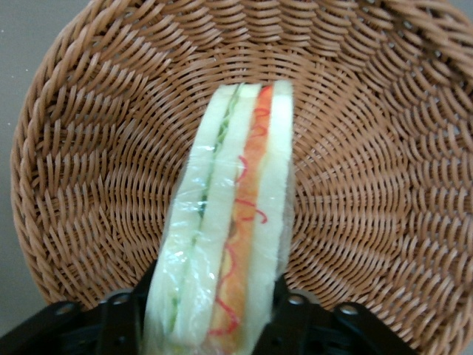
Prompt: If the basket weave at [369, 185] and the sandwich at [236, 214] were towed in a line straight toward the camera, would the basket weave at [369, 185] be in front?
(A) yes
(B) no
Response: (B) no

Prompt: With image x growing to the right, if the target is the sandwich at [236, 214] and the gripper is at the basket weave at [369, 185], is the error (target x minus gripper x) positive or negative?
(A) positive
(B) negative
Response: (B) negative

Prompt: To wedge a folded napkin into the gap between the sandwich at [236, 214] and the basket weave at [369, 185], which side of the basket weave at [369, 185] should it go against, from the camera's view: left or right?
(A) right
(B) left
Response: (B) left

